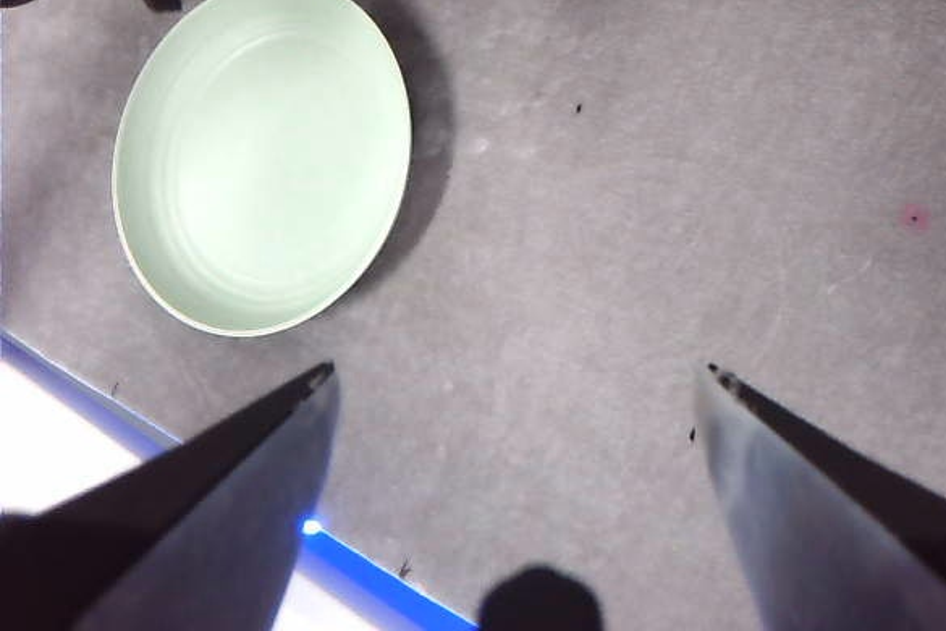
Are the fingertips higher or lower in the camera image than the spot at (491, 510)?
Higher.
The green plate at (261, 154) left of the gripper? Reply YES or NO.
YES.
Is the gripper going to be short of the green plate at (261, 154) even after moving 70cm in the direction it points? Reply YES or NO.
NO.
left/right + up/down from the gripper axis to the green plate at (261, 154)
Left by 15.9cm / down by 3.6cm.
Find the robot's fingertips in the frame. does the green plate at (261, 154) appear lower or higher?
Higher.
